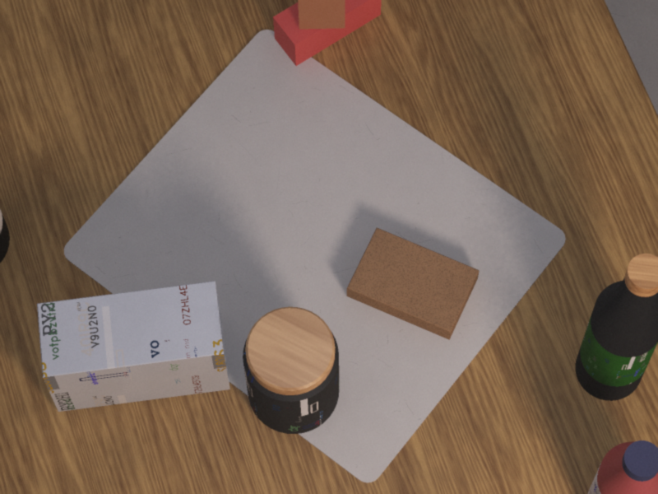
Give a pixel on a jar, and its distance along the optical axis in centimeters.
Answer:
(291, 370), 155.5 centimeters

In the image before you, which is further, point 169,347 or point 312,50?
point 312,50

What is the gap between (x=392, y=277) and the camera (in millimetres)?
1689

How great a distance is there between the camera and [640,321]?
1.51 m

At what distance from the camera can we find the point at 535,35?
5.942ft

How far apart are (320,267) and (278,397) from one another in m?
0.19

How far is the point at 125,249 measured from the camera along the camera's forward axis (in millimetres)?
1725

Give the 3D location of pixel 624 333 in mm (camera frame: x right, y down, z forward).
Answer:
(241, 71, 1528)

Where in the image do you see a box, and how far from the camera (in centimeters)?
(132, 346), 158.7 centimeters

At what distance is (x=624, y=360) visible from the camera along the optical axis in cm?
156.7

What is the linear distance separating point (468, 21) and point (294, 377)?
1.481 ft

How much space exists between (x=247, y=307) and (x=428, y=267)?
0.17 m

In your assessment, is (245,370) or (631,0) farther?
(631,0)

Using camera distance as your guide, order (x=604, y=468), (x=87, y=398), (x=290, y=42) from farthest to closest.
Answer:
(x=290, y=42) → (x=87, y=398) → (x=604, y=468)

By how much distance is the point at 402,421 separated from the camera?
1658 mm

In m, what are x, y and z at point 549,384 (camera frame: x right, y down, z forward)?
(0.196, 0.122, 1.673)

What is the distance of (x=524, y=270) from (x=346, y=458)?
0.791 feet

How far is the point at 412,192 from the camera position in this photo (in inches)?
68.72

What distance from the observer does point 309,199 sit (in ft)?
5.72
